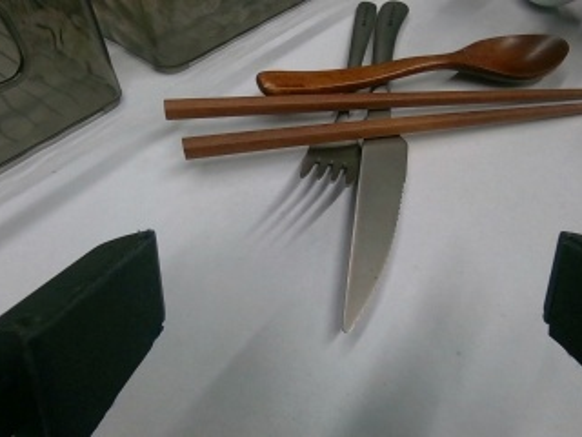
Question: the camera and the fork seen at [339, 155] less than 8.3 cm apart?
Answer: no

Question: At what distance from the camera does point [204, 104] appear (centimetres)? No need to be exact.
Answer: 17 cm

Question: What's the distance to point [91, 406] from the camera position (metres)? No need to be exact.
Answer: 0.06 m

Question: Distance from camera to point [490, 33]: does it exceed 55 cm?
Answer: no

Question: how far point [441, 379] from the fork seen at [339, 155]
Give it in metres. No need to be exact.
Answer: 0.10 m

